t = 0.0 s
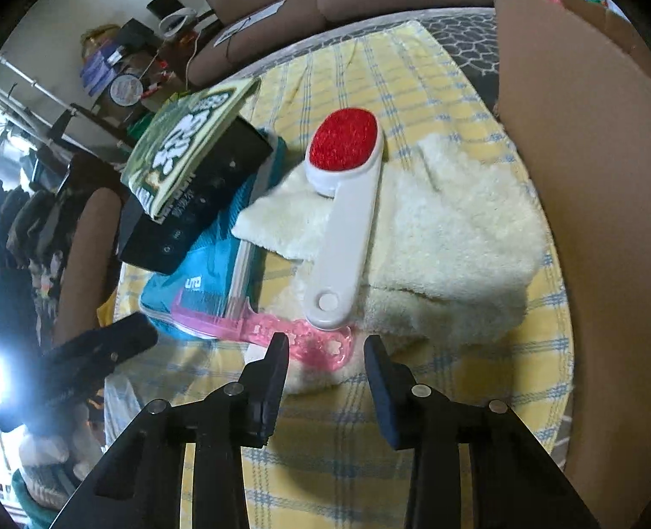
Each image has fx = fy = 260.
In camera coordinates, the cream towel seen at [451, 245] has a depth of 4 in.
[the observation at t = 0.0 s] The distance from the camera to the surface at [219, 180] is 9 in.
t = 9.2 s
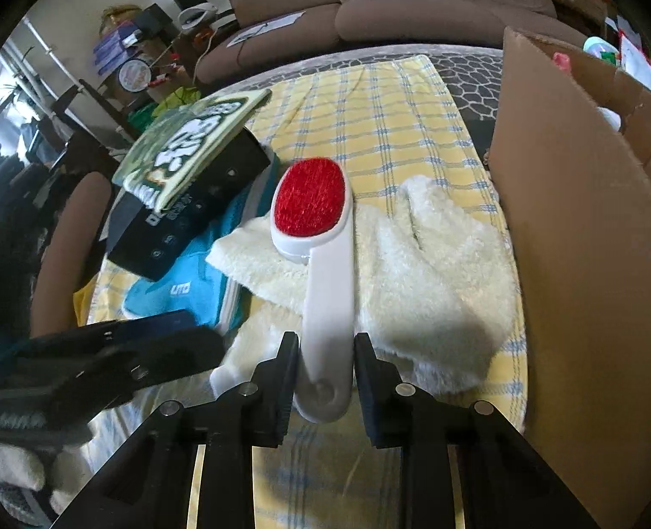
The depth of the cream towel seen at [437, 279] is 5 in.
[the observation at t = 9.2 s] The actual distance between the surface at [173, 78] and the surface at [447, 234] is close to 55 in.
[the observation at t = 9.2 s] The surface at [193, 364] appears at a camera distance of 4 in.
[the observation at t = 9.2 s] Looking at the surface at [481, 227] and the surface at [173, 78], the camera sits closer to the surface at [481, 227].
